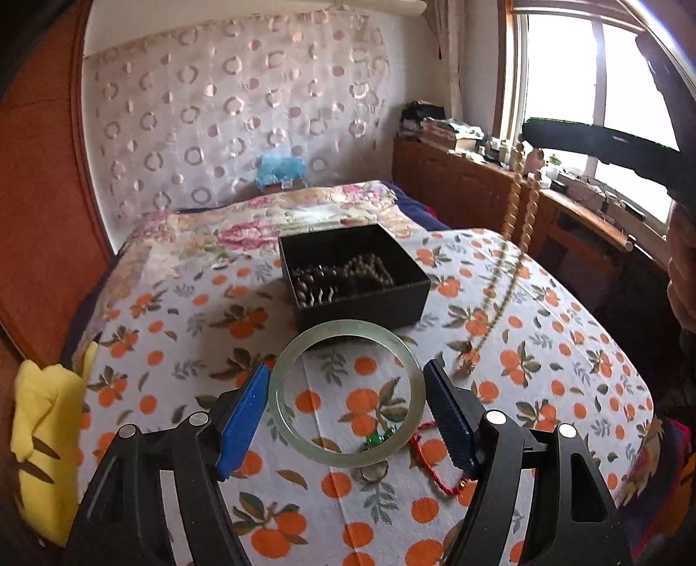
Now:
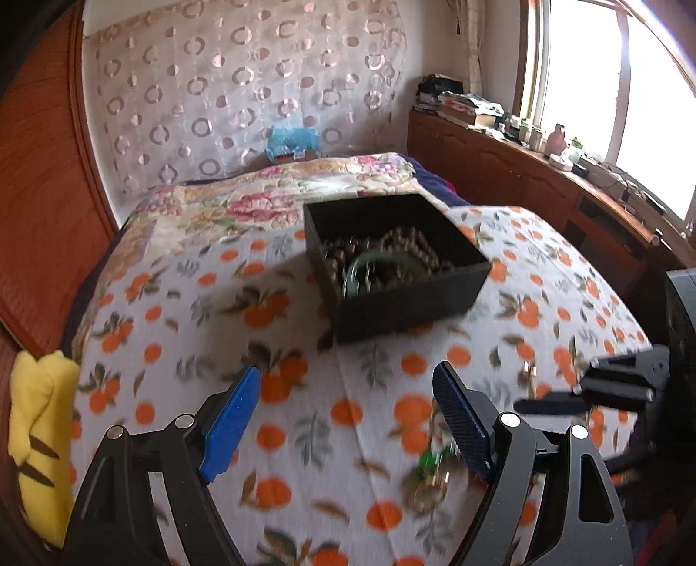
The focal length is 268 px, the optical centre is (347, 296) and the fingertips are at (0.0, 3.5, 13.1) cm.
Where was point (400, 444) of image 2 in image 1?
[351, 428]
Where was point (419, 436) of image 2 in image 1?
[367, 422]
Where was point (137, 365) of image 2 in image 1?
[141, 367]
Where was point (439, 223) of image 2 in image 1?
[394, 250]
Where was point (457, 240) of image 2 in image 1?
[407, 263]
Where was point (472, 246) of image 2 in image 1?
[418, 268]
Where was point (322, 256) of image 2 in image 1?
[293, 281]
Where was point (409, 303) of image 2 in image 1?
[358, 314]
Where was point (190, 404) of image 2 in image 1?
[187, 397]
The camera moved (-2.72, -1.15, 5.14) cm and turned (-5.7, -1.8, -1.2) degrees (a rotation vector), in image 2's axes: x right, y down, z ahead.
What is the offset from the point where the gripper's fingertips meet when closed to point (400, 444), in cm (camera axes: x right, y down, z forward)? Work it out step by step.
In image 1: (351, 428)
Lens distortion: too large to triangulate
Depth ≈ 15.2 cm
Right of the camera ≈ 3.5 cm
Down from the camera ≈ 9.6 cm
Offset = (right, down, depth) − fingertips = (3.5, 9.6, 15.2) − (0.0, 3.5, 13.1) = (3.5, 6.1, 2.1) cm
Would closing now pinch that exact spot? no
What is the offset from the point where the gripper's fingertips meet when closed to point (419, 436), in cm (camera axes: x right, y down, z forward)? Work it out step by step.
In image 1: (367, 422)
Lens distortion: too large to triangulate
Depth ≈ 15.5 cm
Right of the camera ≈ 4.8 cm
Down from the camera ≈ 9.3 cm
Offset = (right, down, depth) − fingertips = (4.8, 9.3, 15.5) − (0.0, 3.5, 13.1) = (4.8, 5.8, 2.4) cm
Would closing now pinch that exact spot? no
